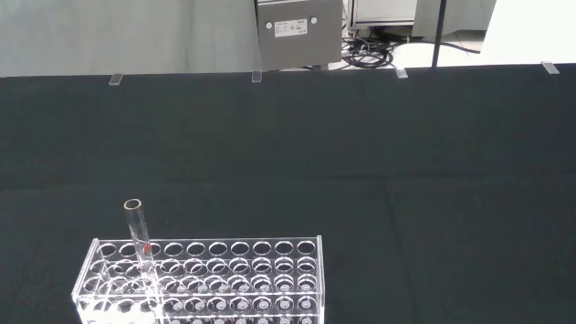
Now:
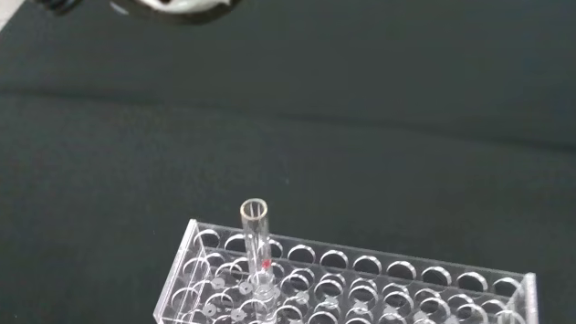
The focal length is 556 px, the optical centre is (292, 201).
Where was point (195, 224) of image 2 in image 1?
[97, 241]
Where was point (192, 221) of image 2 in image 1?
[95, 239]
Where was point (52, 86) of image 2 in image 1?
out of view
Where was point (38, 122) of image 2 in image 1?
out of view
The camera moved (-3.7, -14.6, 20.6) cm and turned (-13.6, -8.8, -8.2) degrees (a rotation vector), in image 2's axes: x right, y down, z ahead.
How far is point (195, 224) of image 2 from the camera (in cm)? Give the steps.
Match in image 1: (97, 241)
Lens distortion: small
Corrected for the turn = (97, 241) rotated by (13.6, 8.8, 8.2) degrees = (192, 88)
Parallax in y = 88 - 224 = -136 px
Pixels from centre = 88 - 201 = -113 px
Depth = (focal length * move down - pixels from centre * move ahead) / parallax = (556 * (-14.6) - (-113) * 20.6) / (-136) = (-8117.6 - (-2327.8)) / (-136) = -5789.8 / (-136) = 42.6 cm
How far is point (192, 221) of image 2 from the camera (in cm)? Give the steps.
Match in image 1: (95, 239)
Lens distortion: small
Corrected for the turn = (95, 239) rotated by (13.6, 8.8, 8.2) degrees = (190, 85)
Parallax in y = 85 - 221 = -136 px
Pixels from centre = 85 - 201 = -116 px
Depth = (focal length * move down - pixels from centre * move ahead) / parallax = (556 * (-14.6) - (-116) * 20.6) / (-136) = (-8117.6 - (-2389.6)) / (-136) = -5728 / (-136) = 42.1 cm
